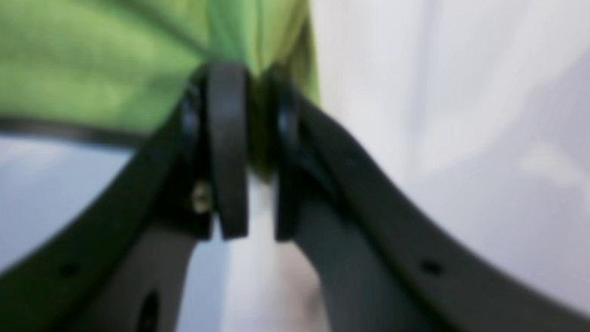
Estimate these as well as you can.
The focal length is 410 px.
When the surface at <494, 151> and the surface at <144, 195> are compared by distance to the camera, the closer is the surface at <144, 195>.
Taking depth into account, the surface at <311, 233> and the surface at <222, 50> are 5.7 centimetres apart.
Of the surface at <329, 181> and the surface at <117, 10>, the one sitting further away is the surface at <117, 10>.
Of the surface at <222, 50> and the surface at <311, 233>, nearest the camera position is the surface at <311, 233>.
